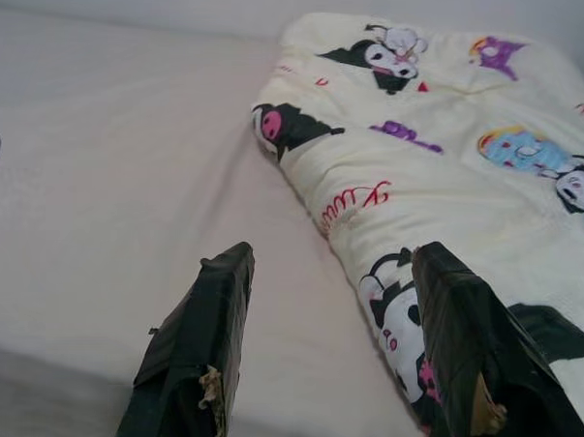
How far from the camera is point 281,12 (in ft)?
3.083

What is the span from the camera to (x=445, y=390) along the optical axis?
3.20 inches

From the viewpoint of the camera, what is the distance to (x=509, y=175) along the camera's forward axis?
55.0 centimetres

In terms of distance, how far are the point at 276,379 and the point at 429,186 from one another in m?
0.258

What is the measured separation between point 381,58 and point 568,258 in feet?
1.872

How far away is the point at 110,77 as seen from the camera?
84.1cm

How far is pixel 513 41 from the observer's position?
0.814m

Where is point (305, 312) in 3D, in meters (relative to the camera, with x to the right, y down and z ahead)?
(0.015, 0.104, 0.438)

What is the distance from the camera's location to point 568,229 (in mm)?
391

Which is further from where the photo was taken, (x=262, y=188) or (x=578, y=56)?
(x=578, y=56)

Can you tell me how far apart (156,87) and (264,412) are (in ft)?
2.251

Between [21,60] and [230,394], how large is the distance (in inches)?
43.08

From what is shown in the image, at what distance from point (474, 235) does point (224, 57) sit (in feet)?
2.413

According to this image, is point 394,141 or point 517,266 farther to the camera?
point 394,141

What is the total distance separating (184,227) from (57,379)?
0.714ft

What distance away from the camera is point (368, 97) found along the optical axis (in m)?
0.679

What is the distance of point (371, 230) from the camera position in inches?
16.22

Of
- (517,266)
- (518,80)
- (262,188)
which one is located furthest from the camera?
(518,80)

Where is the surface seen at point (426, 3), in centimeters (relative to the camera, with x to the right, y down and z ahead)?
(29.4, -47.0, 84.7)

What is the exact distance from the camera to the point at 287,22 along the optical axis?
3.127 feet

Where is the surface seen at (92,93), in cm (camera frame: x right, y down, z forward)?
(-41.0, -25.8, 80.6)

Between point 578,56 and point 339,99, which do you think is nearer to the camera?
point 339,99

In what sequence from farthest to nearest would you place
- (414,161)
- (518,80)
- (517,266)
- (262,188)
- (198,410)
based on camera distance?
(518,80) → (262,188) → (414,161) → (517,266) → (198,410)
